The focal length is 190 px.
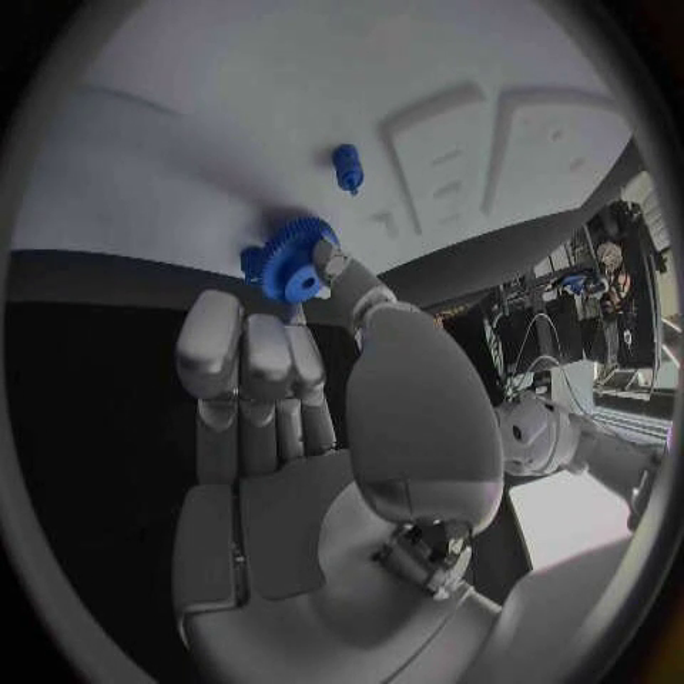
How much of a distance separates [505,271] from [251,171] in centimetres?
51.9

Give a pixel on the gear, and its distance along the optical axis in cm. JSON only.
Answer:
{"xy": [297, 265], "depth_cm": 12.3}

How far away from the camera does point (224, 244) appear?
0.121 metres

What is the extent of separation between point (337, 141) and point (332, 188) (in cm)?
2.9

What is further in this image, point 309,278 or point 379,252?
point 379,252

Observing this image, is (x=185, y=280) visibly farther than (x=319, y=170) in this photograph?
Yes

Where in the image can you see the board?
(215, 128)

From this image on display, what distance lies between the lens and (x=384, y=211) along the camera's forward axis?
0.130 meters

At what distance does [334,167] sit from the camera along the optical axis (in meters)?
0.088

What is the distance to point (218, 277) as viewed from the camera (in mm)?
170

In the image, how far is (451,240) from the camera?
0.180 m

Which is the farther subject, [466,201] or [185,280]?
[185,280]

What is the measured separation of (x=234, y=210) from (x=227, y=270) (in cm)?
6.9

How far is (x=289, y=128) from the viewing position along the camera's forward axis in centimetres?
6.3

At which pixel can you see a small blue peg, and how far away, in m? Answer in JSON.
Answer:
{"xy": [346, 167], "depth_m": 0.076}

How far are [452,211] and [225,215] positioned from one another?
0.557ft

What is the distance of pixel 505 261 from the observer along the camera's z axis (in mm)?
281

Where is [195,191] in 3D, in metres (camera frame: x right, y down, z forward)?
(-0.074, -0.064, 0.074)

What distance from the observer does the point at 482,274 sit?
0.339 metres

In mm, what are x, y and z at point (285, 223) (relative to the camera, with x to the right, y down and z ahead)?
(-35, -67, 122)
